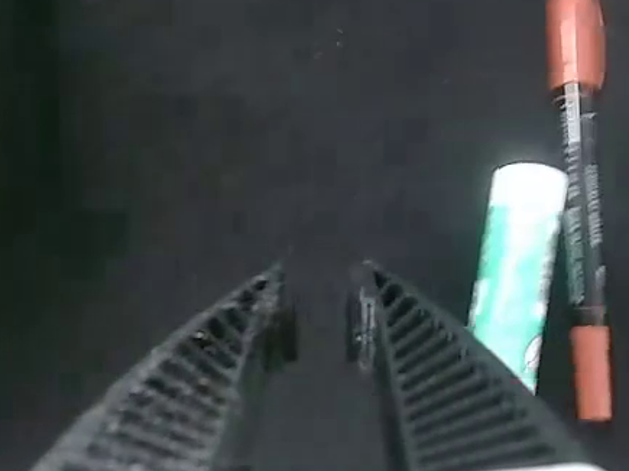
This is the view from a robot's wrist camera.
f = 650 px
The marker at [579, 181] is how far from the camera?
Approx. 20.6 centimeters
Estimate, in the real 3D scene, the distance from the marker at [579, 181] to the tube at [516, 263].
Approx. 3.8 centimeters
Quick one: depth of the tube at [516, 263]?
Approx. 19.2 centimeters
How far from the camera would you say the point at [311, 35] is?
Approx. 21.7 centimeters
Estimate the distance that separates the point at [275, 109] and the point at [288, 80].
Approx. 1.1 centimeters
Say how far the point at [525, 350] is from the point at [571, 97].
Approx. 8.6 centimeters
